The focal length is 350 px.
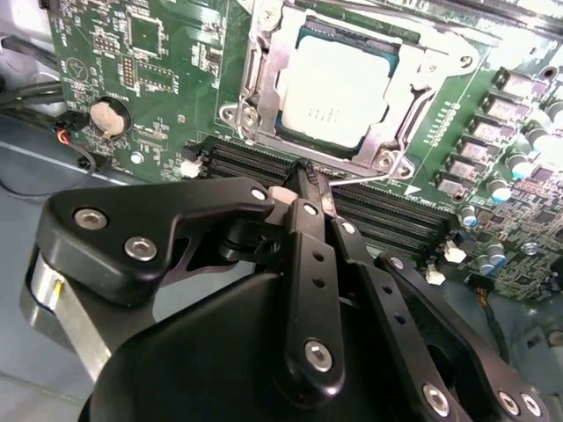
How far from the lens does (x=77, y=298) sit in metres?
0.07

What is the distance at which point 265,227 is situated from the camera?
0.11 m

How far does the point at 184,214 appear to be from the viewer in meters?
0.09

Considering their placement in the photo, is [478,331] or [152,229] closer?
[152,229]

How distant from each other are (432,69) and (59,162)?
22.0 cm

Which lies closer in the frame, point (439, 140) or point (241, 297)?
point (241, 297)

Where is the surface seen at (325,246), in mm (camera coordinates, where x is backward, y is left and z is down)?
(-103, -13, 11)

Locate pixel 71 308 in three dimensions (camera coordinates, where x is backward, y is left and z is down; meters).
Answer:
(-0.070, 0.042, 0.020)

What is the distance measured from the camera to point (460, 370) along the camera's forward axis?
92mm

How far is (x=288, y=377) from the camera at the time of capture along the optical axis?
2.40 inches

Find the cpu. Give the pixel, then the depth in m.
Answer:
[339,87], 0.152 m

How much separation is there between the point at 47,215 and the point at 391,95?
134mm

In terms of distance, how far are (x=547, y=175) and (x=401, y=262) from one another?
96 mm

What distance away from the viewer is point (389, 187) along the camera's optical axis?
18.7 cm

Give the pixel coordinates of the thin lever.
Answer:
(356, 181)

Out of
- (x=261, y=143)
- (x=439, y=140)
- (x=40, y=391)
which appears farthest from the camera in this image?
(x=261, y=143)

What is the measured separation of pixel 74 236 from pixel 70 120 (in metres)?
0.16

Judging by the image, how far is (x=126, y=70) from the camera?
17.9 cm

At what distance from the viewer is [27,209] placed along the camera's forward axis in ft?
0.62
